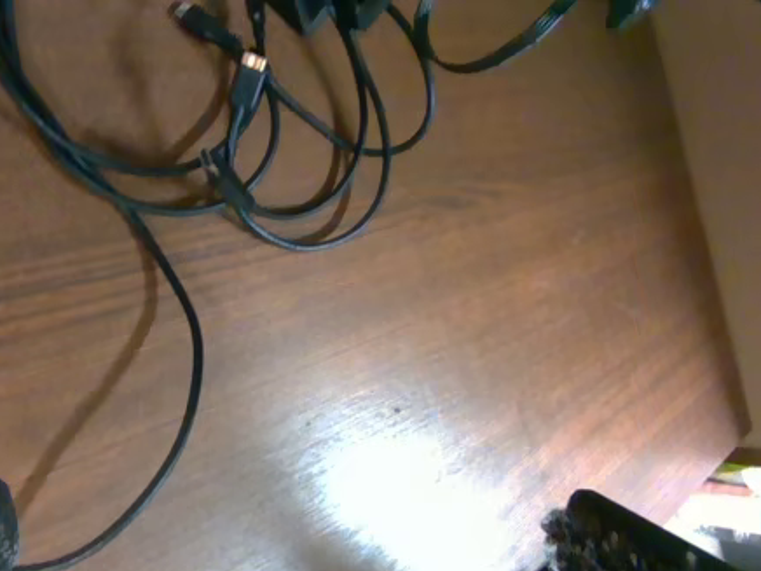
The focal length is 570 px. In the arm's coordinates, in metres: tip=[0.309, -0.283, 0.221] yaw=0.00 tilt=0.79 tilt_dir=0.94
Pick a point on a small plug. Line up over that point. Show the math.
Small plug: pixel (212, 35)
Where the gripper would land: (64, 438)
Gap right in the picture ≈ 0.068 m
Gap up in the picture ≈ 0.245 m
Picture right, in the arm's axes = (cos(yaw), sin(yaw)) = (cos(0.00), sin(0.00)) = (1.000, 0.000)
Picture up, in the arm's axes = (-sin(yaw), cos(yaw)) = (0.000, 1.000)
Move = gap right × picture right + gap up × picture up = 0.068 × (1.000, 0.000) + 0.245 × (0.000, 1.000) = (0.068, 0.245) m
Goal = tip + move = (0.309, -0.283) + (0.068, 0.245) = (0.377, -0.038) m
Length of the move = √(0.068² + 0.245²) = 0.254 m
Lined up to begin with (within 0.02 m)? 0.254 ≥ 0.02, so no
